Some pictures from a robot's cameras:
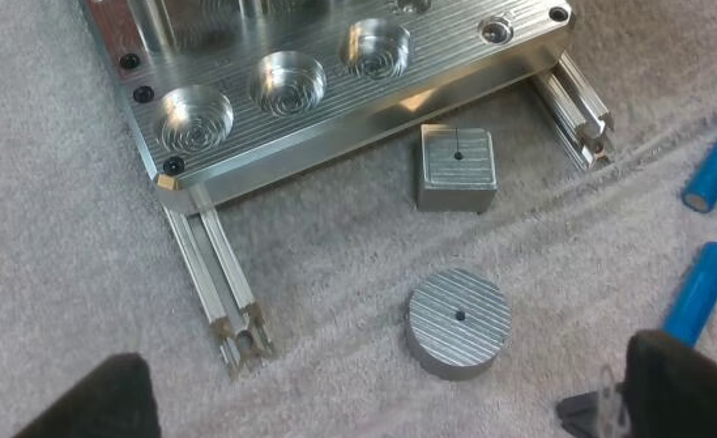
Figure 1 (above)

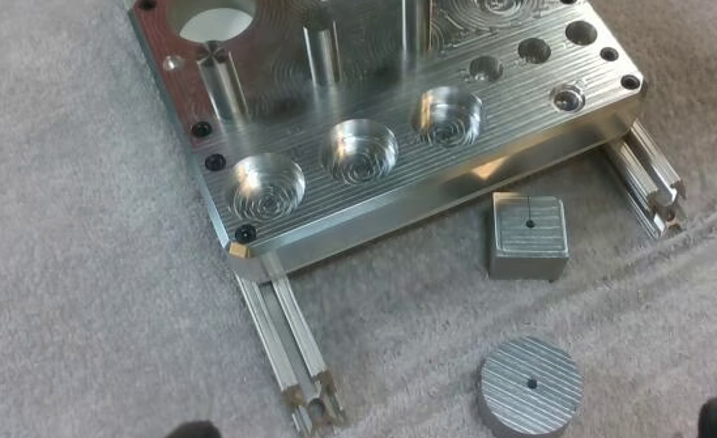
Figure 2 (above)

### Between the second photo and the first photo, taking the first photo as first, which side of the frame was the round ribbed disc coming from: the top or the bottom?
The top

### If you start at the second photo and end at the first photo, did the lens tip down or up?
Down

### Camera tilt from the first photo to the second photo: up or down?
Up

